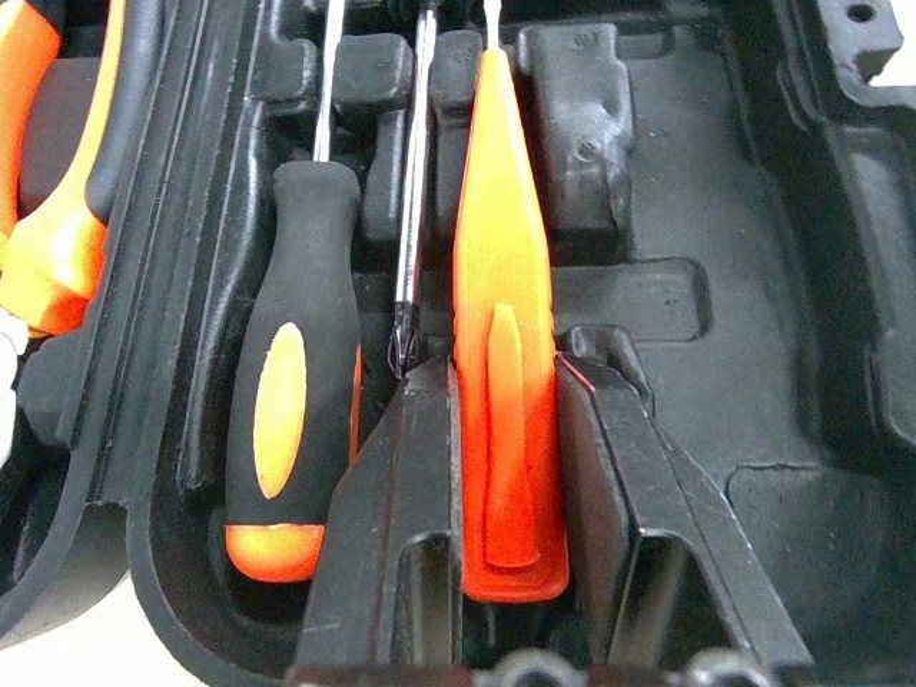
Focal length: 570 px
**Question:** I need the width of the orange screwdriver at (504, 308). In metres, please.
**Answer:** Just about 0.015 metres.

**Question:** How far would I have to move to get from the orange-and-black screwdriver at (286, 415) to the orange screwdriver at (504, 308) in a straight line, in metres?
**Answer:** ~0.041 metres

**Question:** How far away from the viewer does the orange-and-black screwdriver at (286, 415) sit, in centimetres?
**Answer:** Estimated at 9.5 centimetres.

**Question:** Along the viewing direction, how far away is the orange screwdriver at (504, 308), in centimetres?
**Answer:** It's 8.7 centimetres away.

